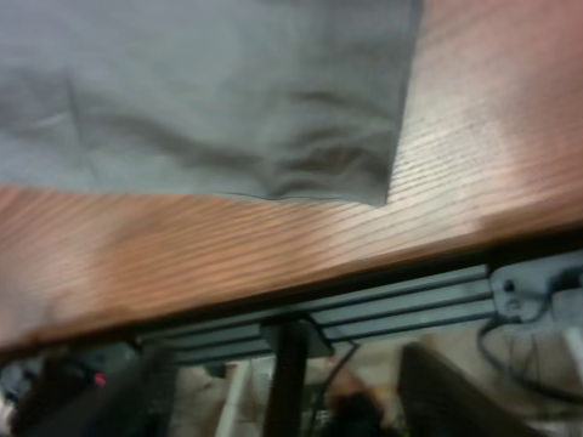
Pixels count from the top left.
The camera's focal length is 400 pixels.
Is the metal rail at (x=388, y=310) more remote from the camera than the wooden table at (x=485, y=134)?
yes
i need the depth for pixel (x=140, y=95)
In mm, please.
229 mm
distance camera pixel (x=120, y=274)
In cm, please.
33.5 cm
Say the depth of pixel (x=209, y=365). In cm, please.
36.6 cm
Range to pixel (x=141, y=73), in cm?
22.1 cm
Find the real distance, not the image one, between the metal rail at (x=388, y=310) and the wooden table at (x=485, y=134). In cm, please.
13.8 cm
